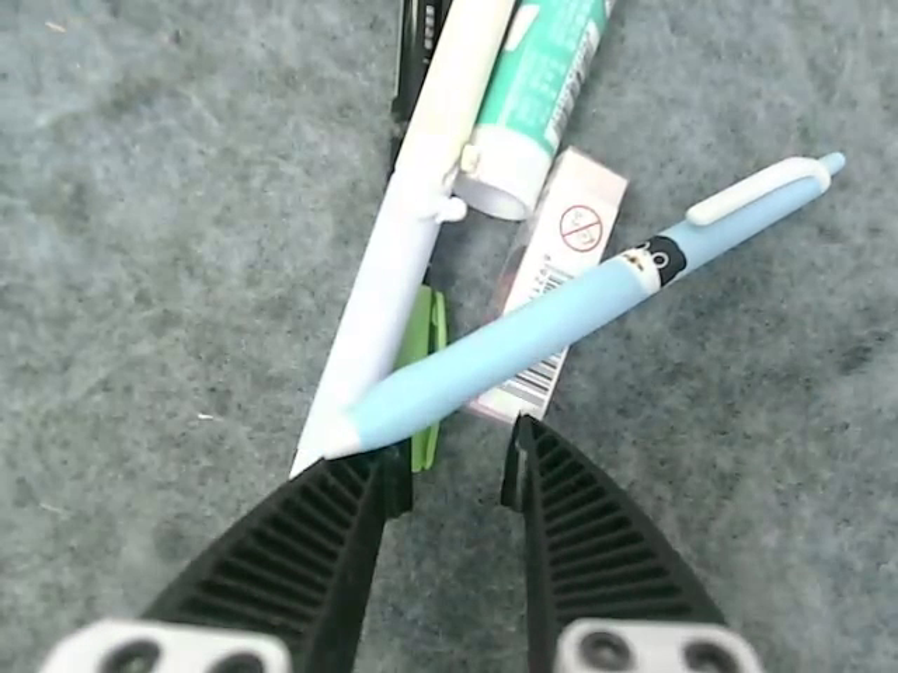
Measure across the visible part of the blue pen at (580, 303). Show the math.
Physical size ≈ 1.1 cm
Edge pixels: (568, 281), (595, 330)
Size in the image = √((595 - 568)² + (330 - 281)²) = 56 px
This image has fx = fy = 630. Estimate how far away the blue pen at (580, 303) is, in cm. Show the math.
Distance = focal length × physical size / size in the image = 630 × 1.1 / 56 = 12.4 cm
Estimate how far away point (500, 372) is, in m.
0.12
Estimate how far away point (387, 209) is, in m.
0.12
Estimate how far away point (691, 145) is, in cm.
15.1
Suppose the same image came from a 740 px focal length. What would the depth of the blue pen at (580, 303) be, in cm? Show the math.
Distance = focal length × physical size / size in the image = 740 × 1.1 / 56 = 14.5 cm
